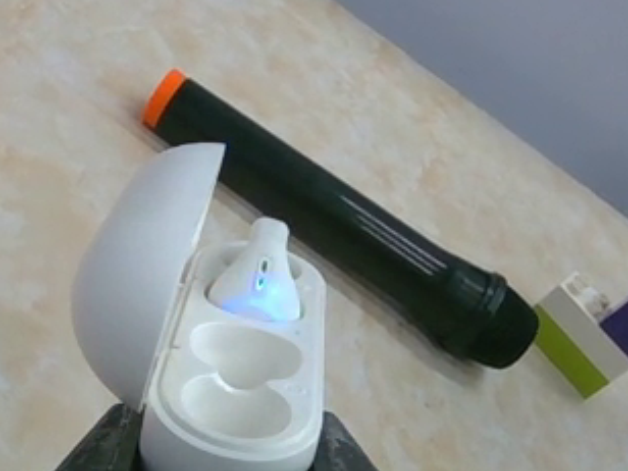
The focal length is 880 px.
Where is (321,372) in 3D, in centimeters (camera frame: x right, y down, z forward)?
(0.1, 2.0, 12.8)

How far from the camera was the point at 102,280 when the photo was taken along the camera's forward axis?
0.409ft

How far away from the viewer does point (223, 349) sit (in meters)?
0.13

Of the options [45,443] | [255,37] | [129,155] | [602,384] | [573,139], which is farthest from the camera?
[573,139]

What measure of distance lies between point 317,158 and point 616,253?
28.9cm

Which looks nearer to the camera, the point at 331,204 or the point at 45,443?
the point at 45,443

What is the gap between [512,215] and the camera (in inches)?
26.15

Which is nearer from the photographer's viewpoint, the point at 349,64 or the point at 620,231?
the point at 349,64

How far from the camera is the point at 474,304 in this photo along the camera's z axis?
1.555 ft

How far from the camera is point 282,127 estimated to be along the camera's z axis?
0.56 meters

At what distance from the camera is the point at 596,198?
2.537 ft

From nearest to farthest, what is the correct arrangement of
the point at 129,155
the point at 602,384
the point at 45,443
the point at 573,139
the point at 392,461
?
the point at 45,443
the point at 392,461
the point at 129,155
the point at 602,384
the point at 573,139

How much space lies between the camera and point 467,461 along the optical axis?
451 mm

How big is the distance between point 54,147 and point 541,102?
507mm

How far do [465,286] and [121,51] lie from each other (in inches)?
9.35

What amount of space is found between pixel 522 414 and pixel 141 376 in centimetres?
41.7

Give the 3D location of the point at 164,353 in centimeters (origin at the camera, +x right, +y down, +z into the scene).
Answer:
(-2.1, 1.7, 12.2)

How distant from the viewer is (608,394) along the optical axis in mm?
572

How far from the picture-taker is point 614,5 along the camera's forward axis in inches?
29.78

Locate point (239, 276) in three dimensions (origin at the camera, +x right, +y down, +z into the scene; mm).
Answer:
(-12, 6, 137)

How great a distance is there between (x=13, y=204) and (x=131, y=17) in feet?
0.66

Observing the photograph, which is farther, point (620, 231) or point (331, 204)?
point (620, 231)

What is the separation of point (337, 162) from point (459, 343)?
0.495 ft
